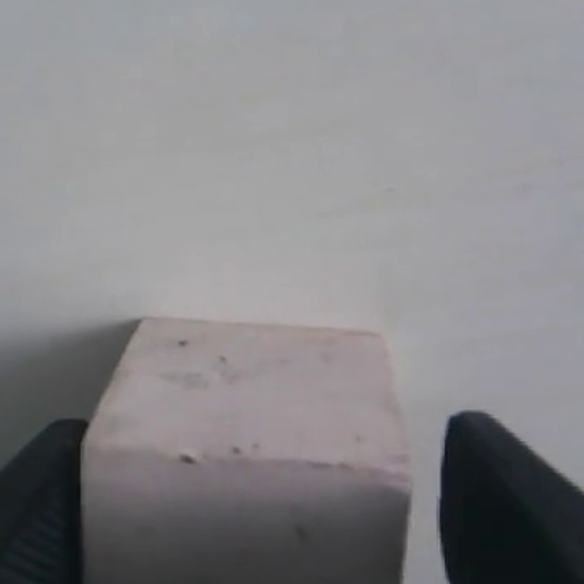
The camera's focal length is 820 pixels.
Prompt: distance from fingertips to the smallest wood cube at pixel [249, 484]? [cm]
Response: 2.2 centimetres

